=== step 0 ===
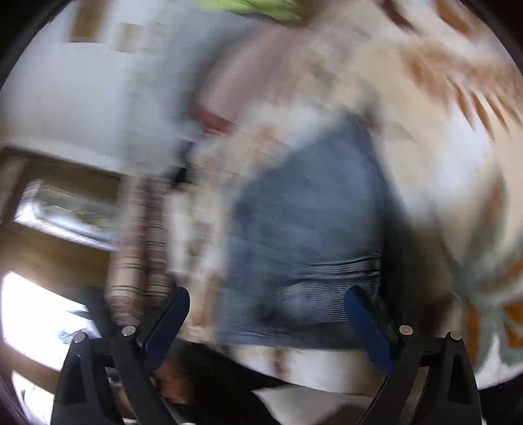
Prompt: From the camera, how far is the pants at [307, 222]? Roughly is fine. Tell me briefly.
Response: Looks like 19 cm.

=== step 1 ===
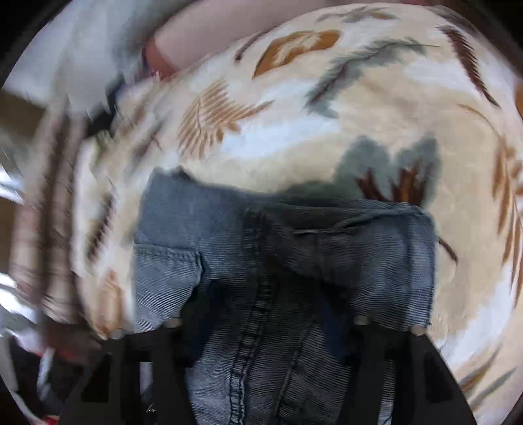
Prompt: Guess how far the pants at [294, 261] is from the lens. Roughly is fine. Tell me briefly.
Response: I'd estimate 11 cm.

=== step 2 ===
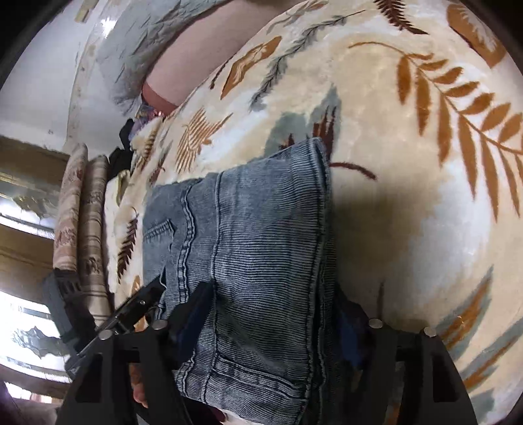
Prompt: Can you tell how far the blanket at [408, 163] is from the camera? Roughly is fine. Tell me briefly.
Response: The camera is 8 cm from the blanket at [408, 163].

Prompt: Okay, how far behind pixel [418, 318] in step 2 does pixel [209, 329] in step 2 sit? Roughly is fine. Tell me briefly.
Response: That's about 5 cm.

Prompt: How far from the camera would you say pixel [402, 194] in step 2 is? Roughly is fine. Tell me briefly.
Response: 9 cm or so.

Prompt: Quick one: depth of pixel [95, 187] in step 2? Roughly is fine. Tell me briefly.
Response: It's roughly 57 cm from the lens.

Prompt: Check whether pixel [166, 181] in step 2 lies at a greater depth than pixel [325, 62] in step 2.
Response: Yes.

